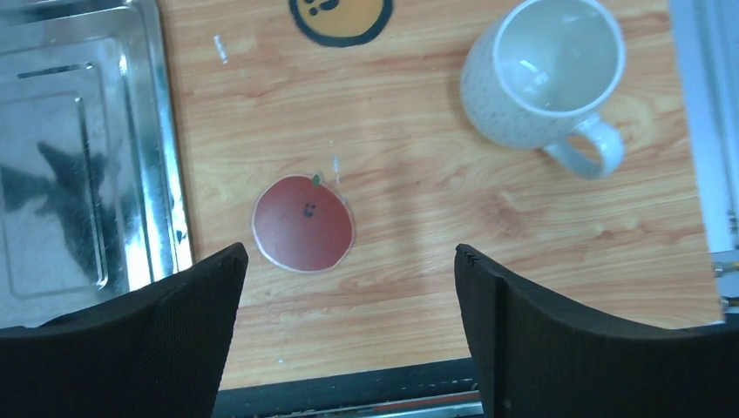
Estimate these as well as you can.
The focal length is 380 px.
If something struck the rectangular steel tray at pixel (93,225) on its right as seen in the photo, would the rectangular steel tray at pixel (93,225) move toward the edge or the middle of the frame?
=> the edge
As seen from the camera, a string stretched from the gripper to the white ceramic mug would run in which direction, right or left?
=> right
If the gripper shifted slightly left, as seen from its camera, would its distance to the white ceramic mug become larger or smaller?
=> larger
